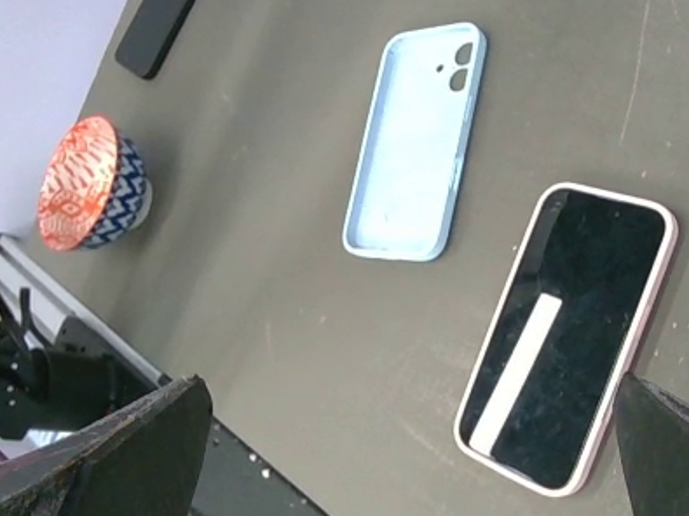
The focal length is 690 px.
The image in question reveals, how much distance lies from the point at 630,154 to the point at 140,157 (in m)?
0.456

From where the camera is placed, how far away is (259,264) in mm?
510

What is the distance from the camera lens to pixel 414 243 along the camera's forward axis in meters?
0.416

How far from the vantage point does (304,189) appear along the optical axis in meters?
0.498

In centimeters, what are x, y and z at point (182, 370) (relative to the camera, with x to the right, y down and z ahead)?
(-12.3, 8.7, 53.7)

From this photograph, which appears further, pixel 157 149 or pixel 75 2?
pixel 75 2

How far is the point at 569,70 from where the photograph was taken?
379mm

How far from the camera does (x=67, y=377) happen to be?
53.1cm

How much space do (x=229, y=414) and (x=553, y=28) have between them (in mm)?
332

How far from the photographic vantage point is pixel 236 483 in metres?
0.465

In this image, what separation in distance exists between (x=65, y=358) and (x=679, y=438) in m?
0.514

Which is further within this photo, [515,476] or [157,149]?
[157,149]

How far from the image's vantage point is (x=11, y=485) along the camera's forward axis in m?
0.090

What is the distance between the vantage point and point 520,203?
378 millimetres

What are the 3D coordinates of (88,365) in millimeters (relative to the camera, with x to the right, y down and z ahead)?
(-197, 84, 551)

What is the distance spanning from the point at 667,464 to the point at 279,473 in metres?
0.363

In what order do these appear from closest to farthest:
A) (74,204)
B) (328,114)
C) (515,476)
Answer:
(515,476) → (328,114) → (74,204)

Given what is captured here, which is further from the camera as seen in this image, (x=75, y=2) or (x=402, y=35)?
(x=75, y=2)

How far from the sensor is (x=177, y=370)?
54.2 cm

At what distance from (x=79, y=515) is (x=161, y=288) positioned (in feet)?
1.641

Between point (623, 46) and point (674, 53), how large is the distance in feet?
0.095

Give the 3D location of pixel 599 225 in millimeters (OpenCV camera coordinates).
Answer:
(128, -16, 332)

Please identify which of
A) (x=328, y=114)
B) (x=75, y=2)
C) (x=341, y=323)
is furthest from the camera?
(x=75, y=2)
